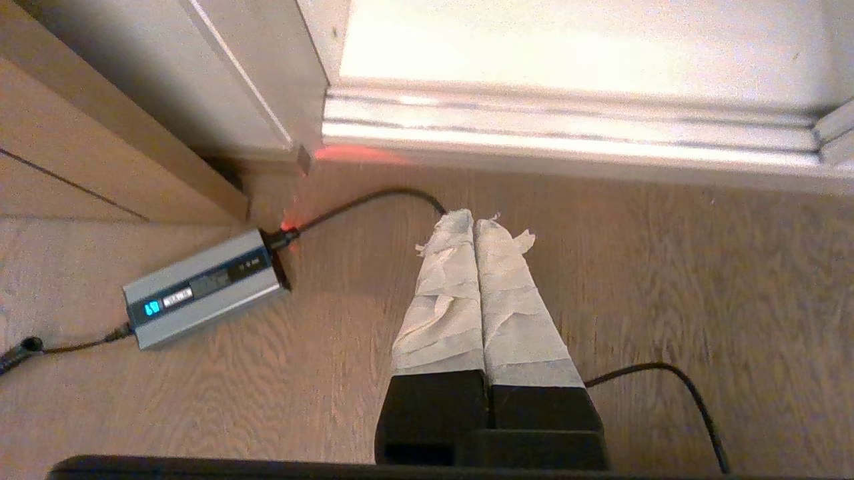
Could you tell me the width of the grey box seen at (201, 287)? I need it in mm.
102 mm, roughly.
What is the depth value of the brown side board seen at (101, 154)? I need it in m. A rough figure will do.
That's 0.46 m.
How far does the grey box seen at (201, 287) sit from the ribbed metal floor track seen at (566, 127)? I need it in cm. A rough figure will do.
Best guess: 60 cm.
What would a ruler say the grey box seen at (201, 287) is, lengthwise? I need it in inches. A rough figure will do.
It's 9 in long.
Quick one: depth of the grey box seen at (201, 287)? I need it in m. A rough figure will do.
I'd estimate 0.64 m.
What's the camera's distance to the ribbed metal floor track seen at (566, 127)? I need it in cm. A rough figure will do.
Maybe 67 cm.
